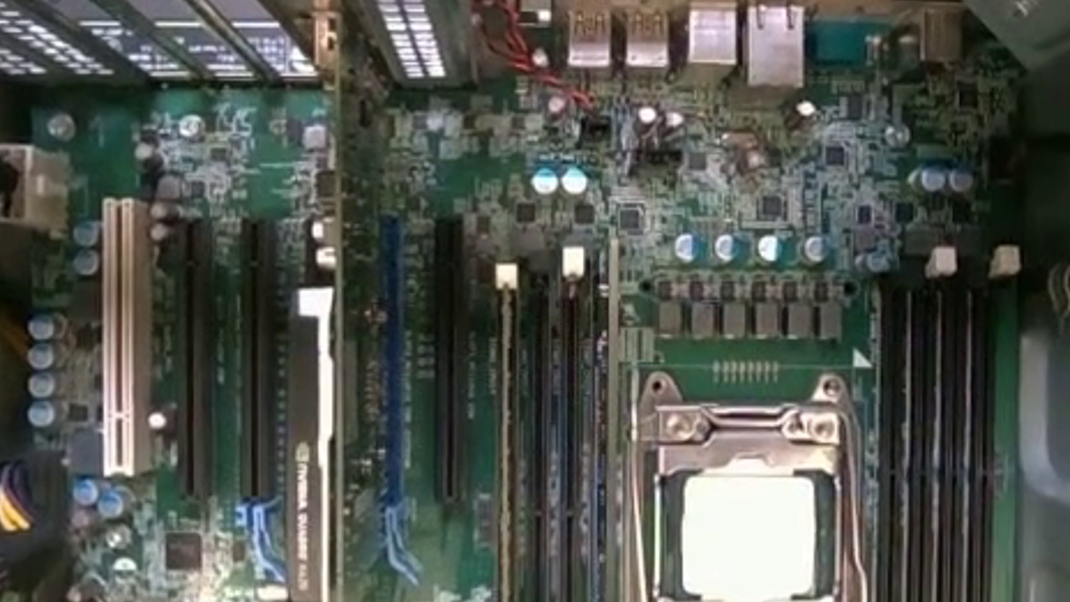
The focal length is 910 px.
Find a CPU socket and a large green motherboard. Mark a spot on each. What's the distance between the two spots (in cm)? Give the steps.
CPU socket: pixel (748, 487), depth ≈ 29.1 cm
Large green motherboard: pixel (584, 289), depth ≈ 29.0 cm
Gap across the image ≈ 8.2 cm
Depth gap = 29.1 - 29.0 = 0.1 cm
Total distance = √(gap across the image² + depth gap²) = √(8.2² + 0.1²) = 8.2 cm
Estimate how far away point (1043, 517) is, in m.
0.289
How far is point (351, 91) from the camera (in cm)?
23.1
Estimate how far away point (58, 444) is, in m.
0.291
